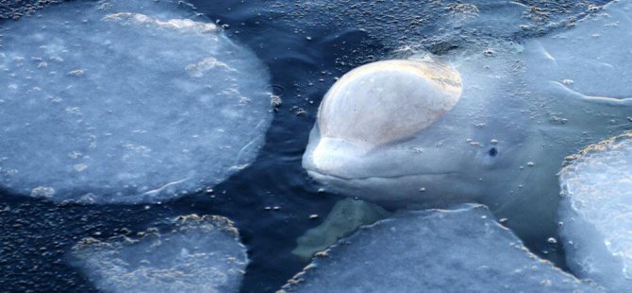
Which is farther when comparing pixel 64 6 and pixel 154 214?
pixel 64 6

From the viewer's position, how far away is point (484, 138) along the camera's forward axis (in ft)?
23.7

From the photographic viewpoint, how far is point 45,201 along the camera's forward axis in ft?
23.2

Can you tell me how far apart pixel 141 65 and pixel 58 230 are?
91.5 inches

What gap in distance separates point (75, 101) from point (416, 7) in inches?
145

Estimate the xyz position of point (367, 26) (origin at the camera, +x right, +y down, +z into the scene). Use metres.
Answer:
(0.52, -1.22, 9.30)

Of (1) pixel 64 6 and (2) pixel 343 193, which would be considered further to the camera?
(1) pixel 64 6

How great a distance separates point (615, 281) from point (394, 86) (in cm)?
211

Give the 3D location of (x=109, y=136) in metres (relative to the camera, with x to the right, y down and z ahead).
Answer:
(-1.75, -0.08, 7.74)

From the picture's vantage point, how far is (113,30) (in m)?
9.17

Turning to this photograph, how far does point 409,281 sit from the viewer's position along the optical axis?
249 inches

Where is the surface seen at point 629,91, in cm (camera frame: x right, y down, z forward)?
(286, -50, 832)

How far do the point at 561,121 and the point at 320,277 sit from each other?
8.89ft

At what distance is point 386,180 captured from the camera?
682 cm

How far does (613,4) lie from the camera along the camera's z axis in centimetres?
968

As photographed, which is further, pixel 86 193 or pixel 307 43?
pixel 307 43

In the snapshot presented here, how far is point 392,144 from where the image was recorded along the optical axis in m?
6.84

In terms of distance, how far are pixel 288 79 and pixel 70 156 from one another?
2.15 metres

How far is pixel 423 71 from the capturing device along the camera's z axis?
7.28 metres

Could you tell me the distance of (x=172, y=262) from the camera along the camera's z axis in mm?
6504

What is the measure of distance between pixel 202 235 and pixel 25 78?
2793mm
